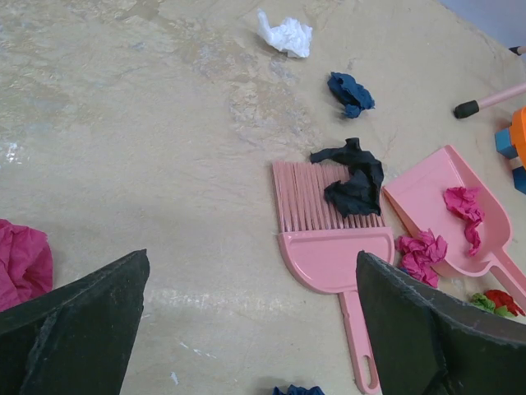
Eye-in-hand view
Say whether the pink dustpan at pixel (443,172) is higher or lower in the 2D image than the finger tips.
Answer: Higher
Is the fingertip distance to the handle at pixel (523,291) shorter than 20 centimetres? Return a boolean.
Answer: False
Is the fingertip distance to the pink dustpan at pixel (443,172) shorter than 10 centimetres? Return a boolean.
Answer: False
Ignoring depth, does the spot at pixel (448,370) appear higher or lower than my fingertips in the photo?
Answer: Lower
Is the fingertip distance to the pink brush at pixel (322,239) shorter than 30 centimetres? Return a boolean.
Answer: True
